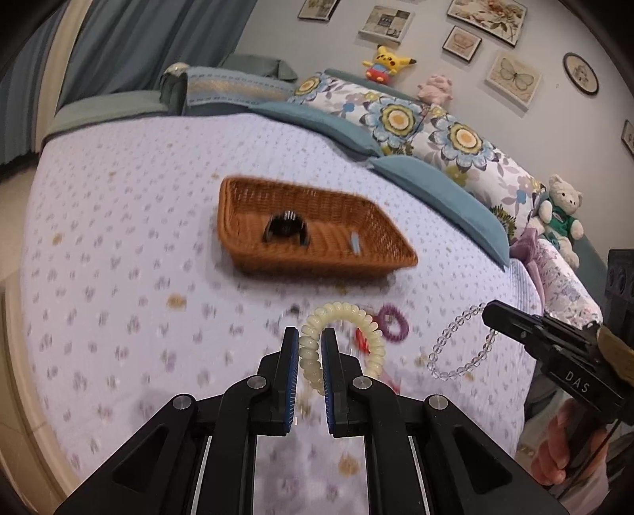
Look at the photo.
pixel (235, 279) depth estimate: 10.9 inches
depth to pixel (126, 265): 8.7 inches
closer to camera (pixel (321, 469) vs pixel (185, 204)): pixel (321, 469)
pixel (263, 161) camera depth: 23.1 inches
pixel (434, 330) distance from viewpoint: 13.1 inches
